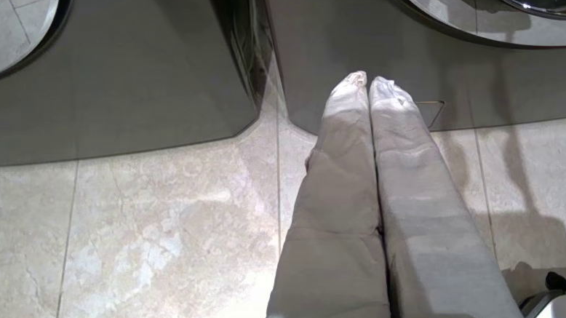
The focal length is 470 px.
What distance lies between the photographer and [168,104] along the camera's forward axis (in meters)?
0.661

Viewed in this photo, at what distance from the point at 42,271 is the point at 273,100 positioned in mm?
466

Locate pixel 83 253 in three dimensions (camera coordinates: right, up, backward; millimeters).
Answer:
(-320, -150, -811)

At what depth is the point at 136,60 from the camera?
1.767 feet

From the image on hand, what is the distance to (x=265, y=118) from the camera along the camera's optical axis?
0.850 metres

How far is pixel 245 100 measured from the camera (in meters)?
0.735

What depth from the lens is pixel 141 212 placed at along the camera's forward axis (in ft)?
2.689

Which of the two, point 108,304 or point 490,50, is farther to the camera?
point 108,304

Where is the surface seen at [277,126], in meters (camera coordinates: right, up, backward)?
(-0.008, 0.059, -0.843)

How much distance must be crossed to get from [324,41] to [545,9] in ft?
0.729

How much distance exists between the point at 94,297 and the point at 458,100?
24.99 inches

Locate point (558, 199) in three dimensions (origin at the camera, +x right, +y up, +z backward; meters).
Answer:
(0.456, -0.068, -0.759)

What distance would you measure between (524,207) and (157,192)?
0.609 metres

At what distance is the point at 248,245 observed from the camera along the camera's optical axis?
0.788 m

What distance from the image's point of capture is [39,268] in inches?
32.03

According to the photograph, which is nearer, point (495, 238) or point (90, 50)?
point (90, 50)

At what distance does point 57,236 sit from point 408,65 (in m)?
0.628

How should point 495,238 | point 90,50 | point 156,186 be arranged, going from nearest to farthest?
point 90,50 → point 495,238 → point 156,186

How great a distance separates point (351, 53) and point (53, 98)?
1.208ft

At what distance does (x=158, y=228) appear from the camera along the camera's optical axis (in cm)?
80.9

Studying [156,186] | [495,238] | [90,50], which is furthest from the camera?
[156,186]

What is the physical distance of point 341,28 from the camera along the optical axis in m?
0.487
